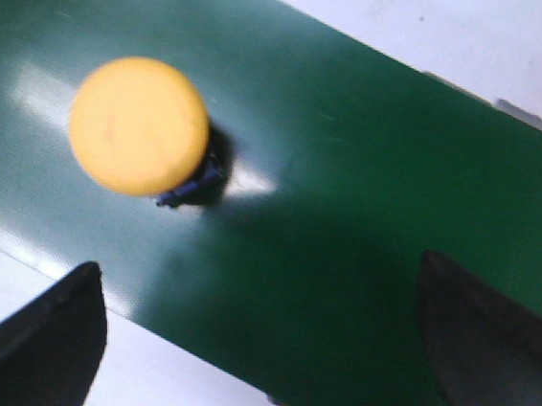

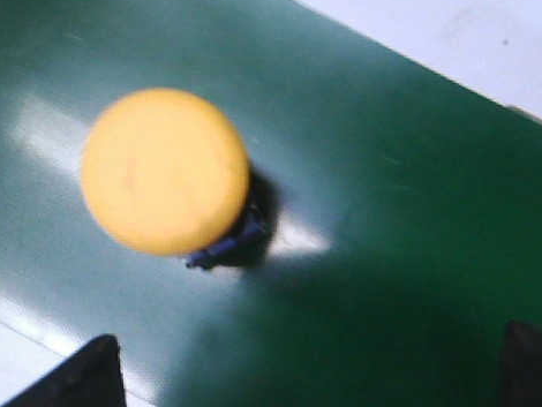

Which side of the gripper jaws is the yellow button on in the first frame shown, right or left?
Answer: Left
